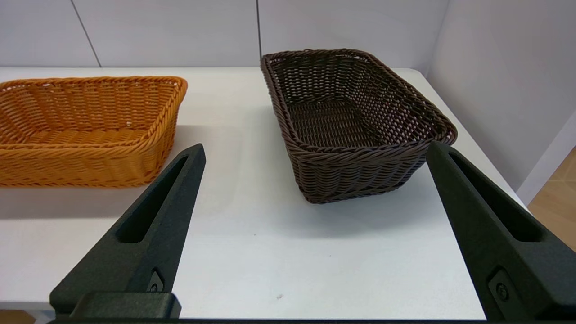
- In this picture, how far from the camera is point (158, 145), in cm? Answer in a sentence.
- The distance from the camera to point (158, 145) is 35.3 cm.
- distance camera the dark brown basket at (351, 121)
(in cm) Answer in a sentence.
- The z-distance from the camera to the dark brown basket at (351, 121) is 47.8 cm.
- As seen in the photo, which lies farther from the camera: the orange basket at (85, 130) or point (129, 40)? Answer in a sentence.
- When the orange basket at (85, 130) and point (129, 40) are compared by camera distance, the farther is point (129, 40).
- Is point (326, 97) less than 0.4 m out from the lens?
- Nope
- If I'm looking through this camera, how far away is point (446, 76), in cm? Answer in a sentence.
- From the lens, point (446, 76) is about 59.3 cm away.
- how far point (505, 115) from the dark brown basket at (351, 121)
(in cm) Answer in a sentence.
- The straight-line distance between point (505, 115) and the dark brown basket at (351, 121) is 22.7 cm.
